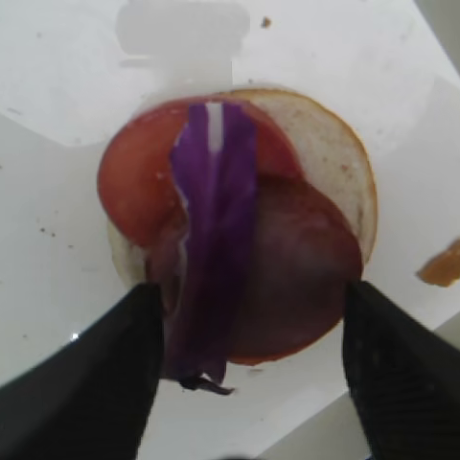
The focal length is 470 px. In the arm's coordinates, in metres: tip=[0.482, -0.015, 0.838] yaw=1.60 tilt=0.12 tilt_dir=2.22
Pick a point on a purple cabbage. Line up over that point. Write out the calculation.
Purple cabbage: pixel (215, 150)
Where the gripper would land: (250, 297)
Gap right in the picture ≈ -0.010 m
Gap up in the picture ≈ 0.043 m
Picture right, in the arm's axes = (cos(yaw), sin(yaw)) = (cos(1.60), sin(1.60)) = (-0.029, 1.000)
Picture up, in the arm's axes = (-sin(yaw), cos(yaw)) = (-1.000, -0.029)
Move = gap right × picture right + gap up × picture up = -0.010 × (-0.029, 1.000) + 0.043 × (-1.000, -0.029) = (-0.043, -0.011) m
New position = tip + move = (0.482, -0.015) + (-0.043, -0.011) = (0.439, -0.026) m
Distance to move = √((-0.043)² + (-0.011)²) = 0.044 m
Lined up already (within 0.02 m)? 0.044 ≥ 0.02, so no
